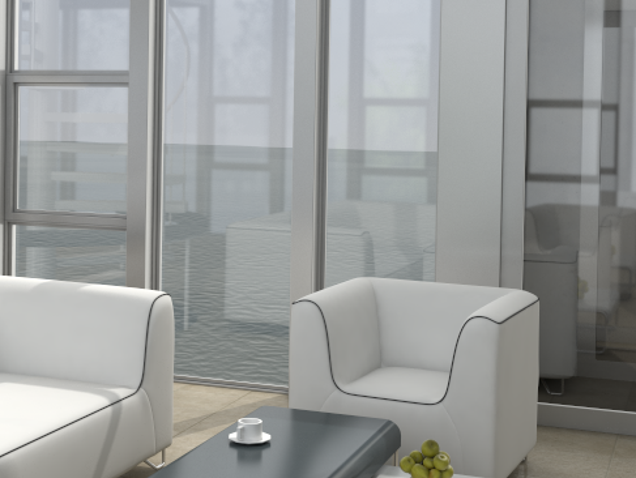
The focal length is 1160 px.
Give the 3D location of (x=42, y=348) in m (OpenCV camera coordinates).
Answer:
(-1.07, 0.42, 4.52)

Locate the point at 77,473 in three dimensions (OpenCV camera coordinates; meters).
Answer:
(-0.81, 0.78, 3.93)

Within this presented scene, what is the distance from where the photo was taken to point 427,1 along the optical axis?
18.1 feet

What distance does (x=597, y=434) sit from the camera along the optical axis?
5344mm

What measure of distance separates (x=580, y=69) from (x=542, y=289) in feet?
3.34

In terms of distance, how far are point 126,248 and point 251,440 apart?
2742 mm

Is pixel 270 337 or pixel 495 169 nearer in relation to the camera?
pixel 495 169

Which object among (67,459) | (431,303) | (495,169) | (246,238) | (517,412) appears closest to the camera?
(67,459)

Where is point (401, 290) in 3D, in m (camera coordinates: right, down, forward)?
(0.35, 0.21, 4.89)

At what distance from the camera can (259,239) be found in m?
5.92

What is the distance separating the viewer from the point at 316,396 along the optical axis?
446 centimetres

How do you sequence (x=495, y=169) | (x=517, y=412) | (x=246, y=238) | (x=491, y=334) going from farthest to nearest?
(x=246, y=238) > (x=495, y=169) > (x=517, y=412) > (x=491, y=334)

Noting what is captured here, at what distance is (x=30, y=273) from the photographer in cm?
637

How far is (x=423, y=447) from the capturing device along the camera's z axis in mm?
3523

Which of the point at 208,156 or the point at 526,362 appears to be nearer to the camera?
the point at 526,362

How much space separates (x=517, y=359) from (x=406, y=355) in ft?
1.84

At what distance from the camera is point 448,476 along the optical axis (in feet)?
11.5

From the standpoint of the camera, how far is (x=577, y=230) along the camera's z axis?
210 inches

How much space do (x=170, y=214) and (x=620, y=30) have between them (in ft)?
8.00

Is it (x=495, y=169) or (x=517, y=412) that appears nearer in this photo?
(x=517, y=412)

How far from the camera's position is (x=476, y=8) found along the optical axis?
5.35m

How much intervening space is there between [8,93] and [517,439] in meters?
3.41

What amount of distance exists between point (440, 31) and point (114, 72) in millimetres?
1772
